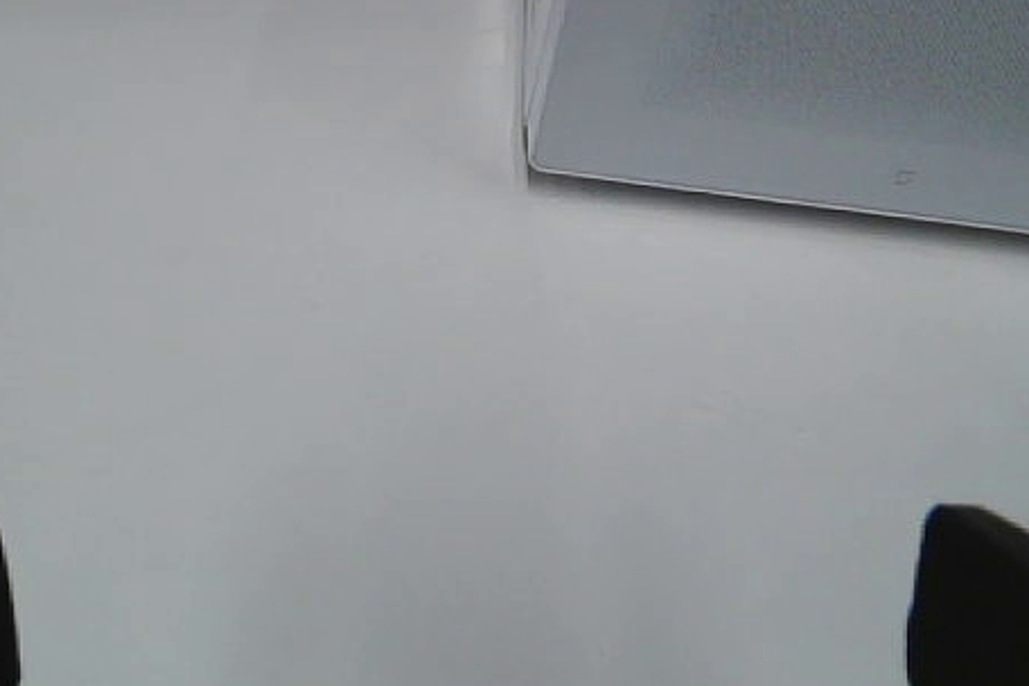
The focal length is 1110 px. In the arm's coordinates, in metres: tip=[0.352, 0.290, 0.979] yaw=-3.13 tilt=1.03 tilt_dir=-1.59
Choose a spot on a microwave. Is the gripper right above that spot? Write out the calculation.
Microwave: pixel (881, 16)
Going straight down, the gripper lands: below the image
Error right in the image ≈ 0.169 m
Error up in the image ≈ 0.303 m
Image right, in the arm's axes = (cos(yaw), sin(yaw)) = (cos(-3.13), sin(-3.13)) = (-1.000, -0.012)
Image up, in the arm's axes = (-sin(yaw), cos(yaw)) = (0.012, -1.000)
Move = error right * image right + error up * image up = 0.169 * (-1.000, -0.012) + 0.303 * (0.012, -1.000) = (-0.165, -0.305) m
Target = tip + move = (0.352, 0.290) + (-0.165, -0.305) = (0.187, -0.015) m
Length of the move = sqrt((-0.165)^2 + (-0.305)^2) = 0.347 m
Lined up (within 0.02 m)? 0.347 >= 0.02, so no
